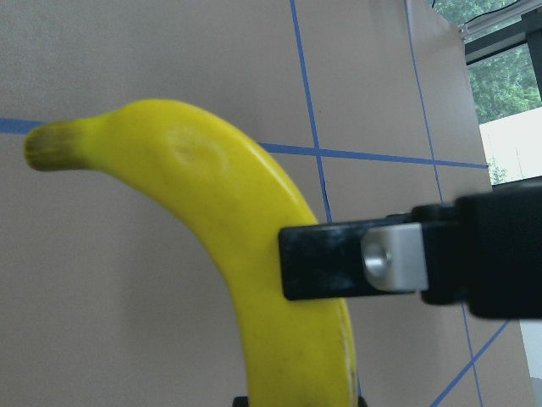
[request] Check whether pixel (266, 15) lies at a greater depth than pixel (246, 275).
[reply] yes
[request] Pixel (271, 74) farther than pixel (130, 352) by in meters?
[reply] ~0.175 m
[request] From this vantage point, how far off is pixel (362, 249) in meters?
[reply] ~0.108 m
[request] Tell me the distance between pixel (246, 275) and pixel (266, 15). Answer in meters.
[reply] ~0.430 m
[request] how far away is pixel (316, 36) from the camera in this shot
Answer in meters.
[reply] ~0.550 m
